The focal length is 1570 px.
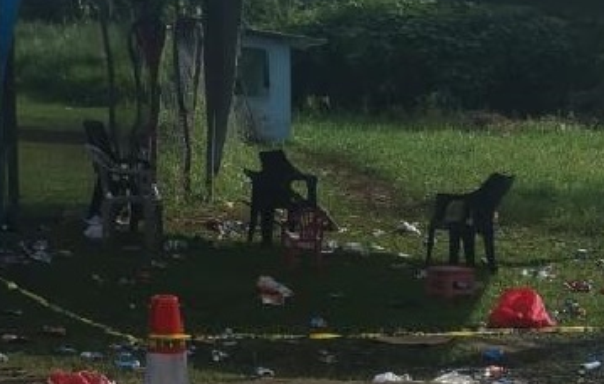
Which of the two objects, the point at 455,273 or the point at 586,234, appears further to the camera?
the point at 586,234

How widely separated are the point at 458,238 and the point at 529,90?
935 inches

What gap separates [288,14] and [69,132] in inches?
810

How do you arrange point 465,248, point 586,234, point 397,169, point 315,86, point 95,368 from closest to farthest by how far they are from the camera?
1. point 95,368
2. point 465,248
3. point 586,234
4. point 397,169
5. point 315,86

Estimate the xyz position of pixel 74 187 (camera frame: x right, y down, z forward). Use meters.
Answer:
(-2.33, -0.05, 16.54)

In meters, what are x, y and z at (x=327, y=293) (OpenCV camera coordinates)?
(0.18, 0.73, 11.30)

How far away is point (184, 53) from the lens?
1752cm

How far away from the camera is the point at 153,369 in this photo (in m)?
4.94

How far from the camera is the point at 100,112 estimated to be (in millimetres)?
19217

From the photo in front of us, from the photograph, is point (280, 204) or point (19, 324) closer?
point (19, 324)

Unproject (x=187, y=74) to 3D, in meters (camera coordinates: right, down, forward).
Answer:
(-1.27, -1.31, 17.66)

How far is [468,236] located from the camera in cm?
1245

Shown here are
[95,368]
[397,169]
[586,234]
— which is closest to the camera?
[95,368]

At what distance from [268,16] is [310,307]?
28562mm

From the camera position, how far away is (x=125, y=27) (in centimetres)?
1809

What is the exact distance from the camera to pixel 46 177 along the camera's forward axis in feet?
56.3

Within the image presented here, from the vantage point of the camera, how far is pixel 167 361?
4.96 m

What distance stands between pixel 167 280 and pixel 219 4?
5.71 metres

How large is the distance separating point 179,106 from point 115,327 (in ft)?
23.6

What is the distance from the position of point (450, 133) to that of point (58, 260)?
16757 mm

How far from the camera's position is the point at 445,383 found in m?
8.28

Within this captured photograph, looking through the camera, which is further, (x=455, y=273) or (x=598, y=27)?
(x=598, y=27)

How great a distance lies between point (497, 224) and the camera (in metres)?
15.7
